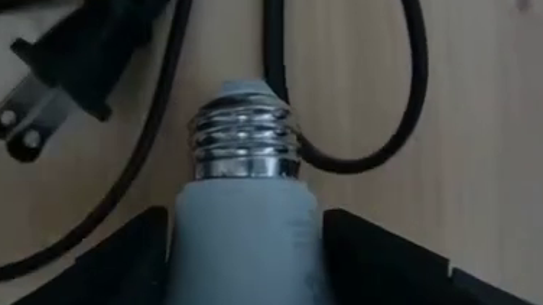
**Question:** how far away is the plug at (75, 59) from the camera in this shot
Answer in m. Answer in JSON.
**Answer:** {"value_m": 0.103}

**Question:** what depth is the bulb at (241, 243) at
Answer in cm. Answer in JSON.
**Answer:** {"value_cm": 9.0}

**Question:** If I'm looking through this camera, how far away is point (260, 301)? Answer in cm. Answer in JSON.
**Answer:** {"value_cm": 8.6}

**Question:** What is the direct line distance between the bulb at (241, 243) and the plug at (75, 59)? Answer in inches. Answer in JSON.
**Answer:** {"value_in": 2.2}

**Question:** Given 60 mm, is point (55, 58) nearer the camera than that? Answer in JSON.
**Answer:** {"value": false}

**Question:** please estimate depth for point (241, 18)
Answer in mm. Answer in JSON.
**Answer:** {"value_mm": 125}

